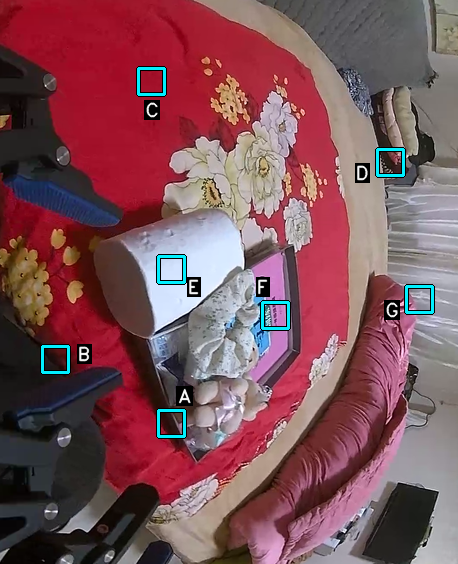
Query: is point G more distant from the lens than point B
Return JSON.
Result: {"value": true}
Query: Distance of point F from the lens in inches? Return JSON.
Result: {"value_in": 18.8}
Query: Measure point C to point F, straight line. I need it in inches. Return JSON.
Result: {"value_in": 16.2}
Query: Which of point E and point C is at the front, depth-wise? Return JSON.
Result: {"value": "point E"}
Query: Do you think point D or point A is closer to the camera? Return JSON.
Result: {"value": "point A"}
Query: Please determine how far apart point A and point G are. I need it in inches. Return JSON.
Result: {"value_in": 122.2}
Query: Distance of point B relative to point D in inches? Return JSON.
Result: {"value_in": 83.7}
